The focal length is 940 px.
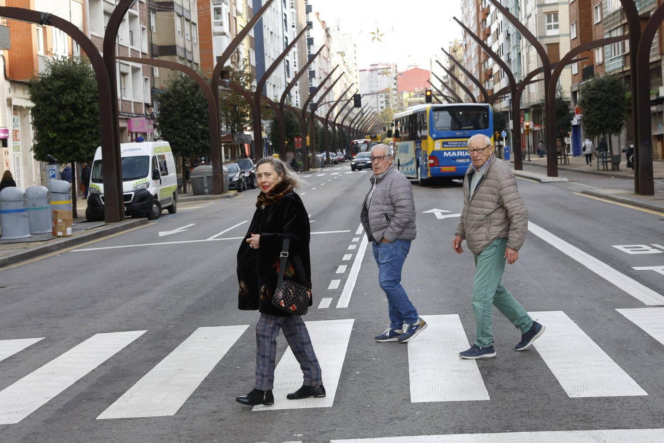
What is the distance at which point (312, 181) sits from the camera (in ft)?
170

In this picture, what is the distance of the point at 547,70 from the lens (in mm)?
38763

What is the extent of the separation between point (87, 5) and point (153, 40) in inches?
519

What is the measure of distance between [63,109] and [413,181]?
20.1 metres

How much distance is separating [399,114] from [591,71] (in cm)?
2549

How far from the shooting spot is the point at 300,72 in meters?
57.0

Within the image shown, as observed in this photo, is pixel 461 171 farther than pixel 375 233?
Yes

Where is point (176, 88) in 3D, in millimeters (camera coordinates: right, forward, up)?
(-8086, 49225, 6900)

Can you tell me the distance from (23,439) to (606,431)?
3.37 meters

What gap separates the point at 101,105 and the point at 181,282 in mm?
13601

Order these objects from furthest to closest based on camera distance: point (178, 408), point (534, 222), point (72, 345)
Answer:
point (534, 222) → point (72, 345) → point (178, 408)

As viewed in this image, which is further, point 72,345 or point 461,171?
point 461,171

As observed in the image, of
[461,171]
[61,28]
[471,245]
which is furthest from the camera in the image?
[461,171]

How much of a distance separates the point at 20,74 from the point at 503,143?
138ft

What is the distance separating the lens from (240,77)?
59.4 m

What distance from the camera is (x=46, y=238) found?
21.4 meters

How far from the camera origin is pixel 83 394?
22.0ft

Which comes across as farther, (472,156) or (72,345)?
(72,345)

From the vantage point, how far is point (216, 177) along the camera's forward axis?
40.1 m

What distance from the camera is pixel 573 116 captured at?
65.2 metres

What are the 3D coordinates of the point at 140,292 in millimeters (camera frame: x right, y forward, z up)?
(-2438, 12070, -901)

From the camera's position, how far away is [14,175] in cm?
3762

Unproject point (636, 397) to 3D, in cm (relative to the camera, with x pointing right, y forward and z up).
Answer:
(188, 581, -109)
